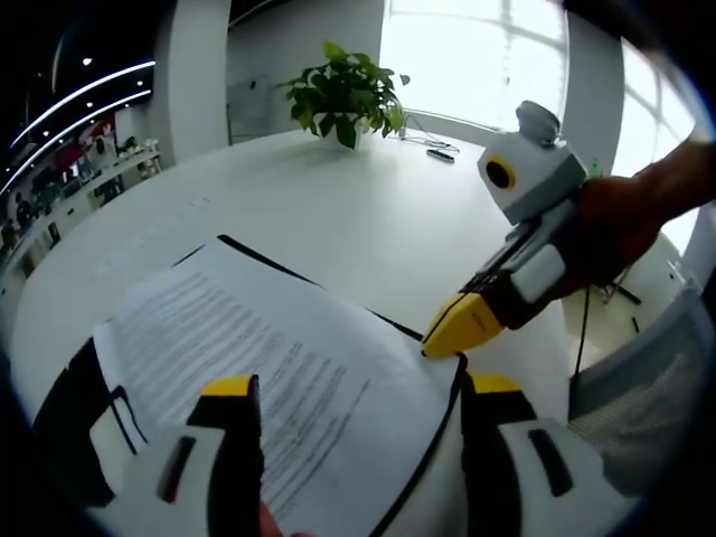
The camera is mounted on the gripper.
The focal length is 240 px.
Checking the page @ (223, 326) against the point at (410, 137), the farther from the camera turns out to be the point at (410, 137).
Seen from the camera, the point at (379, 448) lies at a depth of 10.5 centimeters.
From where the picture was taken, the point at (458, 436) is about 11.7 centimeters away.
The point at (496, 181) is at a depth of 14.9 centimeters.
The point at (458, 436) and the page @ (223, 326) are 19.4 centimeters apart.
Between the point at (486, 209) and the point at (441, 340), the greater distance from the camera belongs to the point at (486, 209).
